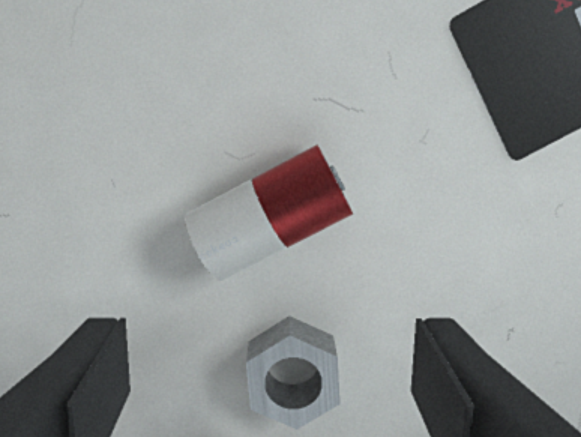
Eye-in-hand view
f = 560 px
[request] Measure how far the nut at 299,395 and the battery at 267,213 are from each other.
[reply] 7.6 centimeters
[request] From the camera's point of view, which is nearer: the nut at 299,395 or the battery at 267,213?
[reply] the battery
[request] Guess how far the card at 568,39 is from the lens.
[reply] 18.8 centimeters
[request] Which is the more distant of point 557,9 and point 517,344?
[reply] point 517,344
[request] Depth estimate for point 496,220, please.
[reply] 20.3 centimeters
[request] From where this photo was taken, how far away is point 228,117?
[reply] 19.3 centimeters
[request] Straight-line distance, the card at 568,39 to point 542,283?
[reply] 8.5 centimeters
